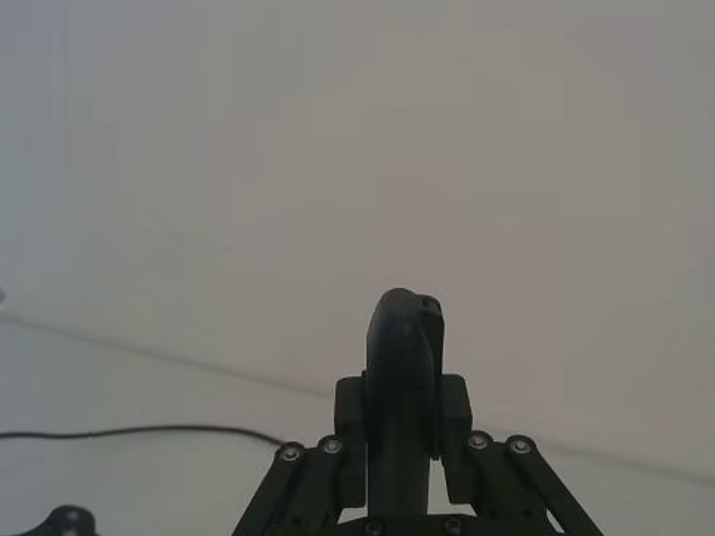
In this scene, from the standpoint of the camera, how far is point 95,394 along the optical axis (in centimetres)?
56.5

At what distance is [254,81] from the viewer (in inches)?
20.92

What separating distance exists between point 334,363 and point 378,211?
165mm

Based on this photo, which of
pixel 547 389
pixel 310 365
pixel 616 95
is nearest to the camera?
pixel 616 95

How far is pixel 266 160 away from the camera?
0.546m

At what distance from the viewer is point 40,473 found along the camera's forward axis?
452 millimetres

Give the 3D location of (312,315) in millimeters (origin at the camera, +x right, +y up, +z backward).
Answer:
(-44, -47, -576)

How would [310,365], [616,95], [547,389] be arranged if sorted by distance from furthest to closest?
1. [310,365]
2. [547,389]
3. [616,95]

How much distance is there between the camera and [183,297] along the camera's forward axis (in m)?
0.632

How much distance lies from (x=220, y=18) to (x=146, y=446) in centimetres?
38.0

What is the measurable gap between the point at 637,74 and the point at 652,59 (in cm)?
1.3

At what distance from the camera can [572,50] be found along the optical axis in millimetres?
431

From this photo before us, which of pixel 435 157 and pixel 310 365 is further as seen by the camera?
pixel 310 365

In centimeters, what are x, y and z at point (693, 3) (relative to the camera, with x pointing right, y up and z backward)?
(23.1, 18.2, -39.7)

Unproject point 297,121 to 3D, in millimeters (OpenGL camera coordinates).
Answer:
(-53, 130, -525)

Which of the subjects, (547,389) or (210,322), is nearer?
(547,389)

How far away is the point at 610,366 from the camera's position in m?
0.481

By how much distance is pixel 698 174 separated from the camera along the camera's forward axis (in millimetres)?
421

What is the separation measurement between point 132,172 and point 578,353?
0.470 meters

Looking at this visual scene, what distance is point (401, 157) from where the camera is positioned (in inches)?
19.57

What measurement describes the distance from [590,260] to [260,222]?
0.989 feet

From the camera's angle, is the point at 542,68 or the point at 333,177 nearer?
the point at 542,68

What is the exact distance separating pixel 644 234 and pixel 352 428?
1.221ft
